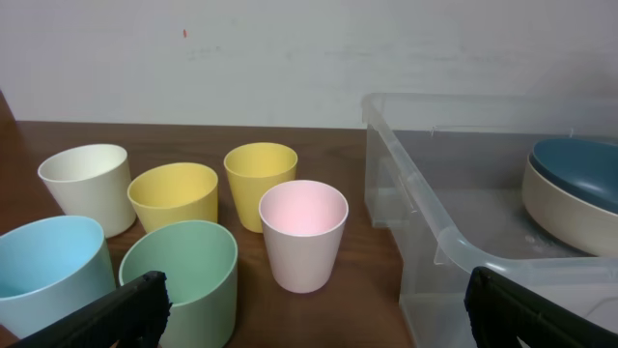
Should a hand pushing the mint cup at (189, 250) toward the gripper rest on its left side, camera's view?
yes
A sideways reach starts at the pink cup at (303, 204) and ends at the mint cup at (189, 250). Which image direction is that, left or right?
left
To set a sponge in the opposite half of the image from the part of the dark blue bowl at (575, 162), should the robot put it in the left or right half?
left
